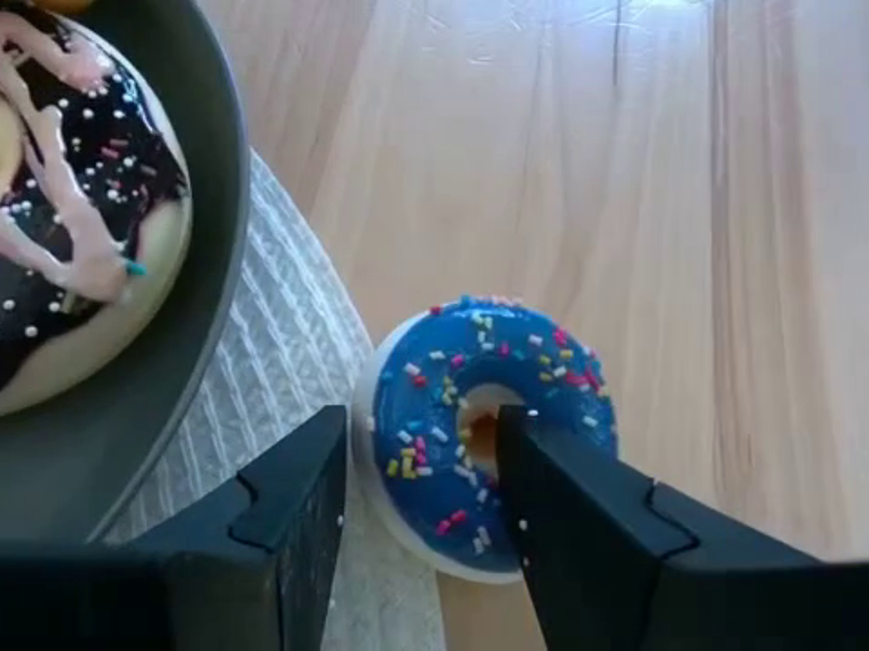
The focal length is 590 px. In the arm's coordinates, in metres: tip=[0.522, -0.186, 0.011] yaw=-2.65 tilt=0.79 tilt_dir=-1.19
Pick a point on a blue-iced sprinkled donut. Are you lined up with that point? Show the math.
Blue-iced sprinkled donut: pixel (480, 355)
Going straight down, the gripper lands at: (408, 434)
Gap right in the image ≈ 0.011 m
Gap up in the image ≈ 0.011 m
Image right, in the arm's axes = (cos(yaw), sin(yaw)) = (cos(-2.65), sin(-2.65)) = (-0.882, -0.472)
Image up, in the arm's axes = (-sin(yaw), cos(yaw)) = (0.472, -0.882)
Move = gap right × image right + gap up × image up = 0.011 × (-0.882, -0.472) + 0.011 × (0.472, -0.882) = (-0.005, -0.015) m
New position = tip + move = (0.522, -0.186) + (-0.005, -0.015) = (0.517, -0.201) m
Length of the move = √((-0.005)² + (-0.015)²) = 0.016 m
Lined up (within 0.02 m)? 0.016 < 0.02, so yes
